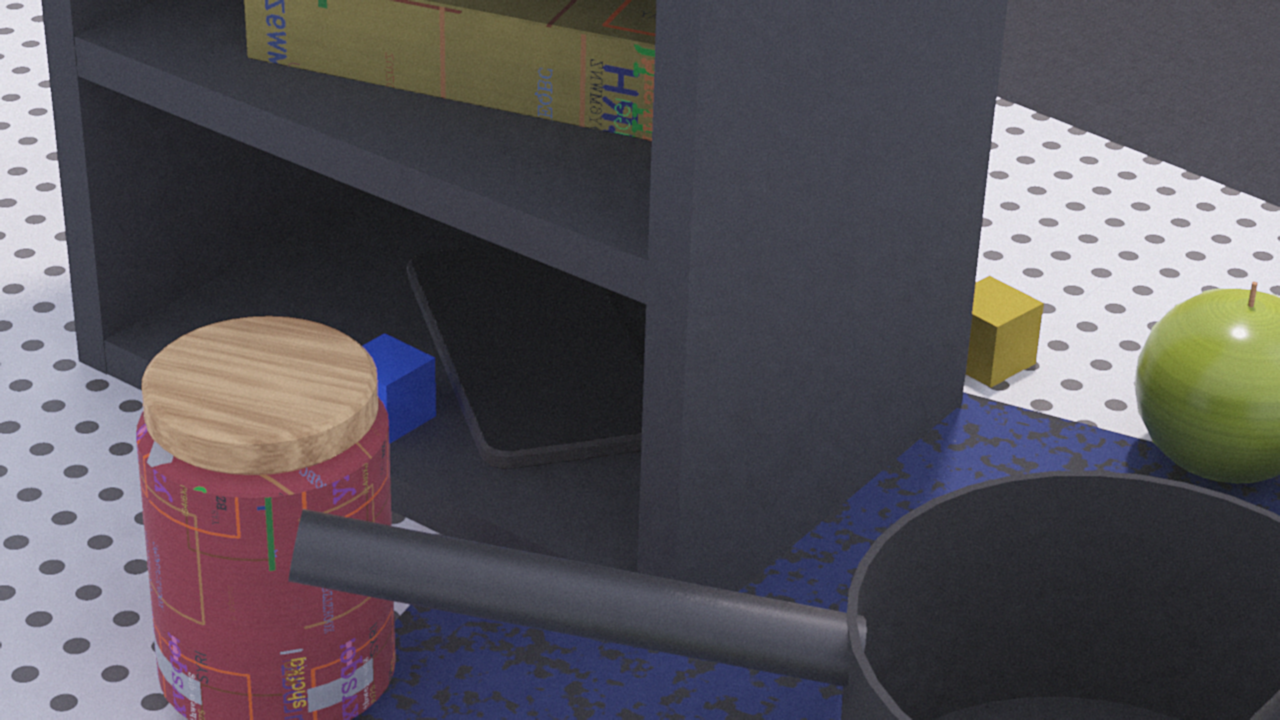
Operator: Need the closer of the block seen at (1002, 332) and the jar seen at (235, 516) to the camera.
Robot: the jar
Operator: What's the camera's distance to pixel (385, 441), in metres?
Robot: 0.829 m
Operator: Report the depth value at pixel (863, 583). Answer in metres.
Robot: 0.789 m
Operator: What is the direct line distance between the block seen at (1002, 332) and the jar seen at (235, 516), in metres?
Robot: 0.374 m
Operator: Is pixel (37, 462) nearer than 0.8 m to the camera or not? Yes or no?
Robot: no
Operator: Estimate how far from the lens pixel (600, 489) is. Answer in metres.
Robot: 0.960 m
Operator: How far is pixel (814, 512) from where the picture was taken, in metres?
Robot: 0.967 m
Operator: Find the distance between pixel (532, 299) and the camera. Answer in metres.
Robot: 1.061 m
